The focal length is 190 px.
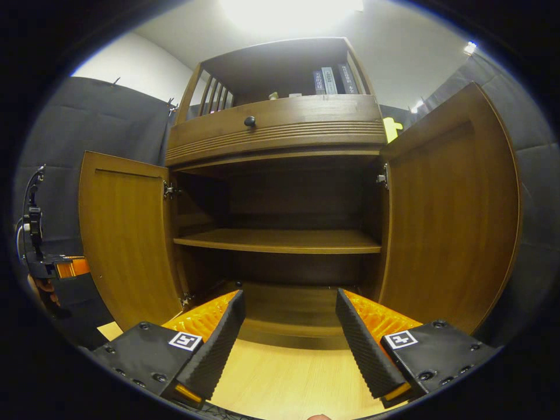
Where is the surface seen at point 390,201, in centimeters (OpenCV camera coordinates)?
(20.8, -1.9, 30.9)

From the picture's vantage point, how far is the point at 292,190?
72.8 cm

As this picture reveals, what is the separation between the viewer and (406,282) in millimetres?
232

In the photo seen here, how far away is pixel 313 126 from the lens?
354mm

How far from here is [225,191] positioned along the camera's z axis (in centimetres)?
74.6

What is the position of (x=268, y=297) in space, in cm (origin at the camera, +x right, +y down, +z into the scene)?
(-4.8, 37.1, 62.8)

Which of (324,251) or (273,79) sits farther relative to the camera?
(273,79)

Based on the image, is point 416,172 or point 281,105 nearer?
point 416,172

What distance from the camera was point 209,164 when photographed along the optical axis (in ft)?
1.39

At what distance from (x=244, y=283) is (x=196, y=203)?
0.44 metres

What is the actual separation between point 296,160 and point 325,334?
517 mm

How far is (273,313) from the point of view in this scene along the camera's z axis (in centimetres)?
51.7

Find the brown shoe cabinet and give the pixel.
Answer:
(277, 126)

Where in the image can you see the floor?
(294, 385)

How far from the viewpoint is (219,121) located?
0.42 meters

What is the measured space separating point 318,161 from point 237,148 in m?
0.19

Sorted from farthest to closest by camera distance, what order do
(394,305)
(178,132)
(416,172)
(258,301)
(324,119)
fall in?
(258,301) > (178,132) > (324,119) > (394,305) > (416,172)

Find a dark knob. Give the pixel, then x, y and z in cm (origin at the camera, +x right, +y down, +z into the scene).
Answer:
(249,121), at (-6.9, -22.3, 37.2)

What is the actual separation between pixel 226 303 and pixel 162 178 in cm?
45.3

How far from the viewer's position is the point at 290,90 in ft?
2.31
